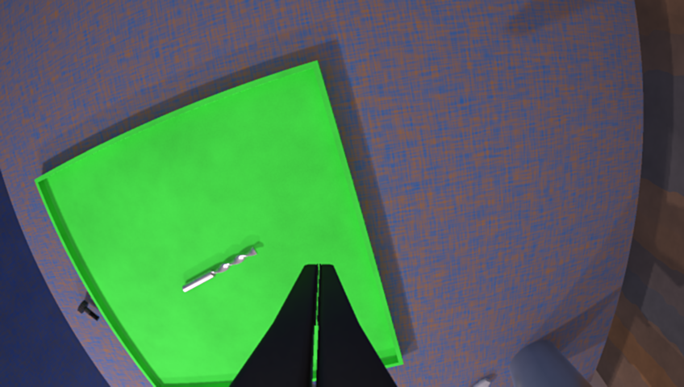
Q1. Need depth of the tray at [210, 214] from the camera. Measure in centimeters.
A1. 25.1 cm.

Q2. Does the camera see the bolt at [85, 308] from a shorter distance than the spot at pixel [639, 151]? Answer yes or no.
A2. No.

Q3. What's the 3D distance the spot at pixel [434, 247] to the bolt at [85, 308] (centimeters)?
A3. 34.5 cm.

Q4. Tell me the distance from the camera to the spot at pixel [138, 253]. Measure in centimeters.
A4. 26.4 cm.

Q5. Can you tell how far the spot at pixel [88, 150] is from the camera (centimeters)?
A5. 23.7 cm.

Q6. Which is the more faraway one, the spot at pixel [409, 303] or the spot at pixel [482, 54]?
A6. The spot at pixel [409, 303].

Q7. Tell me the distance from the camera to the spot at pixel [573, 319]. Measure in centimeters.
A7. 29.3 cm.

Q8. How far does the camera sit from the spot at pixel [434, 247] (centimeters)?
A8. 26.2 cm.

